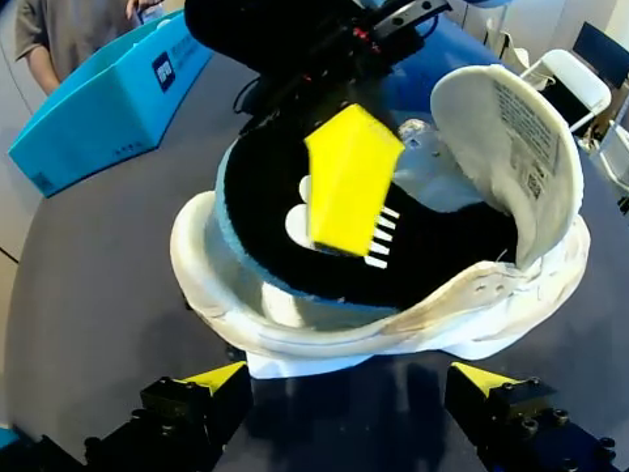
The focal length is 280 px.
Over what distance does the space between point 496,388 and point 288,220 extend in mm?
85

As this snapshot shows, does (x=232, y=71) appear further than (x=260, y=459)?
Yes

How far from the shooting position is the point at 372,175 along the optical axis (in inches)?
3.03

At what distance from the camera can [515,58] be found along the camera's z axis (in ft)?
3.632

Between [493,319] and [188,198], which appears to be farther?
[188,198]

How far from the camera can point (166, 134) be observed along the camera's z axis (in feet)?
1.102

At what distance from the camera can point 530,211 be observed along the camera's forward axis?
0.075 m

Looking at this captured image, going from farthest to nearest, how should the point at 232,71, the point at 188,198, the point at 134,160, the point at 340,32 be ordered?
the point at 232,71 → the point at 134,160 → the point at 188,198 → the point at 340,32

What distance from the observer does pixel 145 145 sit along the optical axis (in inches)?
12.29

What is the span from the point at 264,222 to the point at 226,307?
0.043 metres

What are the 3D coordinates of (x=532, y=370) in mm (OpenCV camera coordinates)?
(167, 102, 145)

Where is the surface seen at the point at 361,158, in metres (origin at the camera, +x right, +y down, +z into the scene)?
(0.013, -0.022, 0.075)

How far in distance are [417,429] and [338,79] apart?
0.663ft

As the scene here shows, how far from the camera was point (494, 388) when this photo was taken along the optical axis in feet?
0.217

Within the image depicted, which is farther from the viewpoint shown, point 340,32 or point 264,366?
point 264,366

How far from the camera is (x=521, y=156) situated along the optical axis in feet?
0.242

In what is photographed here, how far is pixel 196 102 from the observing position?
1.215ft

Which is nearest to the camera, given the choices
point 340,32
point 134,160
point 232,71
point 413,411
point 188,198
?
point 340,32

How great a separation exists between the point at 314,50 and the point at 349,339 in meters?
0.125

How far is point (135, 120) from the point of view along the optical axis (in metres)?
0.274

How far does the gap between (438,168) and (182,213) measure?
0.119 meters

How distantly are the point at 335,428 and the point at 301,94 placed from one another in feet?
0.625

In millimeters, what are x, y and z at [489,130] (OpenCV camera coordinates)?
(63, -41, 82)
